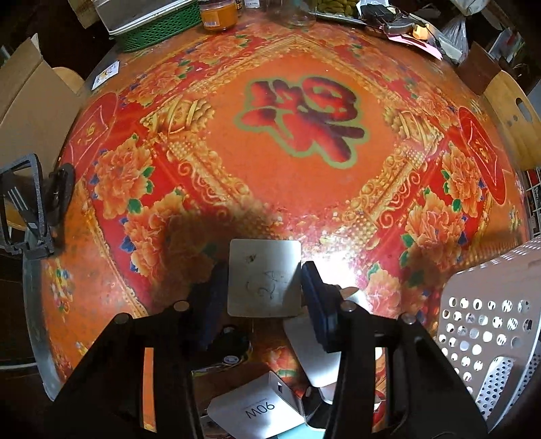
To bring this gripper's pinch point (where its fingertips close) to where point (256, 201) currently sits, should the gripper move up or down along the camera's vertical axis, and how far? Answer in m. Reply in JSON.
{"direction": "up", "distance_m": 0.045}

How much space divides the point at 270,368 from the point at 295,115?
23.4cm

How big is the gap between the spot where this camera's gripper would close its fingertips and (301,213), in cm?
5.9

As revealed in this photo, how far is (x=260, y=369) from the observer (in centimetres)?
13.6

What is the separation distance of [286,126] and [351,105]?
3.28 inches

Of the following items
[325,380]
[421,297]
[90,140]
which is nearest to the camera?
[325,380]

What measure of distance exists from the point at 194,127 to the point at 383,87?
24.2 cm

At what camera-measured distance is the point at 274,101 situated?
0.659 ft

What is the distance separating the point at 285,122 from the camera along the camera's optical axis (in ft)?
0.631

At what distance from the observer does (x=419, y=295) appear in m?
0.141

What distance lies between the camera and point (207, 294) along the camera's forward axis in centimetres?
8.0

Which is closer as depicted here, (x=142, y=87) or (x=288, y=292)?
(x=288, y=292)

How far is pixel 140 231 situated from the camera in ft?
0.558

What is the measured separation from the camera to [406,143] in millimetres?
182

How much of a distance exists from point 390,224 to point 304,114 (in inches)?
5.32

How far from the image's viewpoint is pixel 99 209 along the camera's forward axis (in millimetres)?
179

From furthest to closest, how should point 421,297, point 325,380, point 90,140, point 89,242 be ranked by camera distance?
point 90,140
point 89,242
point 421,297
point 325,380

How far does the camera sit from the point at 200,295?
80mm

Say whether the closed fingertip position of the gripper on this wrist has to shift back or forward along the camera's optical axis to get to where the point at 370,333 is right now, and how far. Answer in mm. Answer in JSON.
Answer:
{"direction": "back", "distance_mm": 76}

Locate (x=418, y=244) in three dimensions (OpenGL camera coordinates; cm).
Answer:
(14.2, -2.9, -15.4)

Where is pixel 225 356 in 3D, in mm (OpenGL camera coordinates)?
(-25, -91, -108)

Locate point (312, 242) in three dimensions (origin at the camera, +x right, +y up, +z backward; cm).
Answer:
(3.8, -2.3, -16.2)

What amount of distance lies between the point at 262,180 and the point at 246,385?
0.167 m

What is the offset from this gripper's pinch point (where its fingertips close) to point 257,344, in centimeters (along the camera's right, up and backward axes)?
(-0.5, -7.0, -1.2)

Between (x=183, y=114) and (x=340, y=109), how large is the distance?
17.2cm

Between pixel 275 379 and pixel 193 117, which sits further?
pixel 193 117
